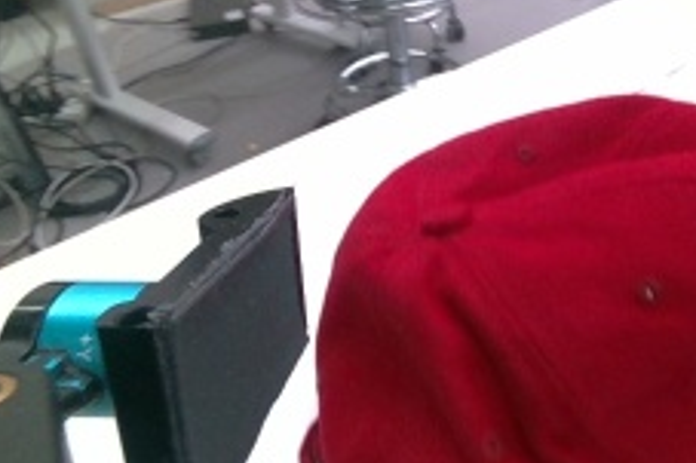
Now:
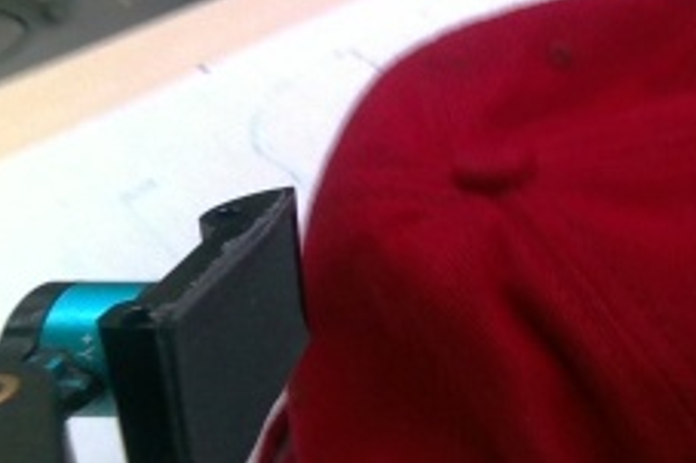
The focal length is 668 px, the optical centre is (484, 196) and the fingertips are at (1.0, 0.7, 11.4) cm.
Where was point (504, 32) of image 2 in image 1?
[483, 139]
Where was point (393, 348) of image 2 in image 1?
[379, 344]
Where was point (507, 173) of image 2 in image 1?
[450, 221]
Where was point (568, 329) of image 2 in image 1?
[478, 319]
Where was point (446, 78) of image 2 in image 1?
[434, 171]
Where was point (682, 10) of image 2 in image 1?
[623, 117]
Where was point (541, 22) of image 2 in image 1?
[511, 132]
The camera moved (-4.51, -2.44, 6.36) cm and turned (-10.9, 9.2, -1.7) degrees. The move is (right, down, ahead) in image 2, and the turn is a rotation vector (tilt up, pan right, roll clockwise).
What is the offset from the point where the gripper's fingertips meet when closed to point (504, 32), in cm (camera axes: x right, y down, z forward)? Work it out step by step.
Same point in image 1: (483, 139)
Lens distortion: small
Without the rotation = (483, 139) rotated by (10.9, -9.2, 1.7) degrees = (376, 4)
Parallax in x = 376 - 504 = -128 px
Pixels from centre = 376 - 484 = -108 px
Depth = (focal length * move right - pixels from centre * move ahead) / parallax = (668 * (-4.51) - (-108) * 6.36) / (-128) = (-3012.68 - (-686.88)) / (-128) = -2325.8 / (-128) = 18.2 cm
Right of the camera = (x - centre x) * depth / focal length = (504 - 484) * 18.2 / 668 = 0.5 cm
Down from the camera = (y - centre y) * depth / focal length = (32 - 196) * 18.2 / 668 = -4.5 cm
Offset = (right, down, depth) - fingertips = (0.5, -4.5, 18.2) - (1.0, 0.7, 11.4) = (-0.5, -5.2, 6.8) cm
Between the fingers? no
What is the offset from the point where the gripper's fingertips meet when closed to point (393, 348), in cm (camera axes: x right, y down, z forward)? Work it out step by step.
Same point in image 1: (379, 344)
Lens distortion: small
Without the rotation = (379, 344) rotated by (10.9, -9.2, 1.7) degrees = (266, 213)
Parallax in y = 213 - 348 = -135 px
Pixels from centre = 213 - 196 = 17 px
Depth = (focal length * move down - pixels from centre * move ahead) / parallax = (668 * (-2.44) - 17 * 6.36) / (-135) = (-1629.92 - 108.12) / (-135) = -1738.04 / (-135) = 12.9 cm
Right of the camera = (x - centre x) * depth / focal length = (393 - 484) * 12.9 / 668 = -1.8 cm
Down from the camera = (y - centre y) * depth / focal length = (348 - 196) * 12.9 / 668 = 2.9 cm
Offset = (right, down, depth) - fingertips = (-1.8, 2.9, 12.9) - (1.0, 0.7, 11.4) = (-2.8, 2.2, 1.5) cm
Between the fingers? no
